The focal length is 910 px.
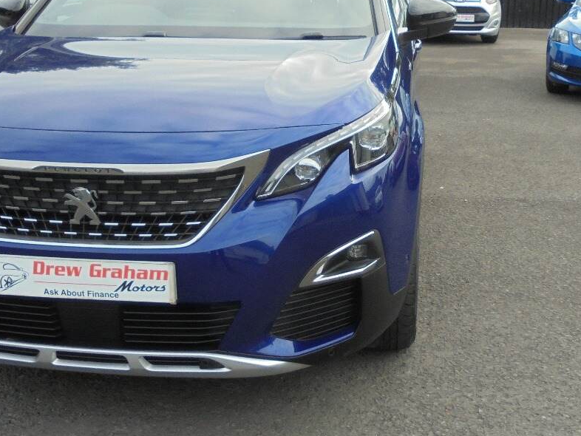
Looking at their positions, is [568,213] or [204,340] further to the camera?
[568,213]

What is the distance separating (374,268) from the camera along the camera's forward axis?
2842mm

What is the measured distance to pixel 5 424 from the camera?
3022 millimetres

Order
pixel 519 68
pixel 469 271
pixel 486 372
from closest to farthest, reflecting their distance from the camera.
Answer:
1. pixel 486 372
2. pixel 469 271
3. pixel 519 68

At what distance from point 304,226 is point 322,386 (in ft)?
2.82

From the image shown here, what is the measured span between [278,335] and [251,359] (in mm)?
108

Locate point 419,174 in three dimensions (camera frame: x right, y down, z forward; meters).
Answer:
(0.46, -0.16, 3.23)

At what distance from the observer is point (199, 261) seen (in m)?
2.60

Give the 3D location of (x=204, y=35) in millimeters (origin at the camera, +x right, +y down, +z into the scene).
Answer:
(-355, -756, 3755)

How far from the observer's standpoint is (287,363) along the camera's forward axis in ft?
9.17

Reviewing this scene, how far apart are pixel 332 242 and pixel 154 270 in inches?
20.8

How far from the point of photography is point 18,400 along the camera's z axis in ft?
10.4

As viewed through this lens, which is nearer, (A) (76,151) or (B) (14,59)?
(A) (76,151)

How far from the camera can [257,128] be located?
2735mm

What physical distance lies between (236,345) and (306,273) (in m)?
0.30

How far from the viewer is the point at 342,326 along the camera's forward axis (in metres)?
2.88

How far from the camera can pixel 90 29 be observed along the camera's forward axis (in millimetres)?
3892

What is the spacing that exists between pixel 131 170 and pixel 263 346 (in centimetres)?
66

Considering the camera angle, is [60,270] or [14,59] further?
[14,59]

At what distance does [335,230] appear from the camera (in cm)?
271

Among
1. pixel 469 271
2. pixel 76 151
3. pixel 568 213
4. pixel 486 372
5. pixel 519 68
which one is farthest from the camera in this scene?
pixel 519 68

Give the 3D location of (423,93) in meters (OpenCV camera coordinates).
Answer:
(1.60, -1.49, 10.74)

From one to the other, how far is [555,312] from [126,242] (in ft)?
6.99
